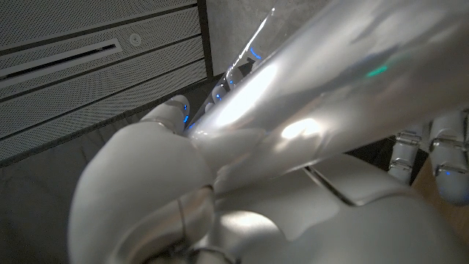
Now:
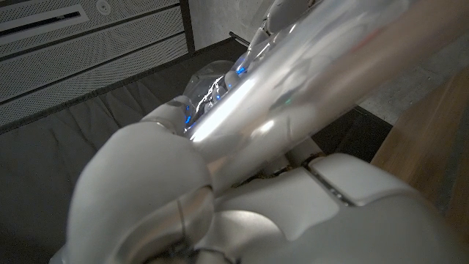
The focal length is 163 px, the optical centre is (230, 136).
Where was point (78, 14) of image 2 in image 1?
[114, 46]
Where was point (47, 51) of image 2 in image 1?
[85, 78]
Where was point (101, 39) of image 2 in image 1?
[128, 67]
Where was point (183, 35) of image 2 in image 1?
[203, 61]
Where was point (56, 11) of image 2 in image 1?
[97, 44]
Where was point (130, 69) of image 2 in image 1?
[153, 92]
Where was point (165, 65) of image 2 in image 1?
[186, 89]
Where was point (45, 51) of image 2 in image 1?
[84, 78]
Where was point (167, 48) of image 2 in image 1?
[188, 73]
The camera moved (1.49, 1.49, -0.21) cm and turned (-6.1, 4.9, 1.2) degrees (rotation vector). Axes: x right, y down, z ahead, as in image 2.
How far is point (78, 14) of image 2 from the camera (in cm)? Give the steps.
Match in image 1: (114, 46)
Lens distortion: small, but non-square pixels can throw off triangulation
Depth by eye ≈ 100.2 cm
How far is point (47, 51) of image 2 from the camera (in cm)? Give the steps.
Match in image 1: (85, 78)
Lens distortion: small, but non-square pixels can throw off triangulation
Depth by eye ≈ 101.4 cm
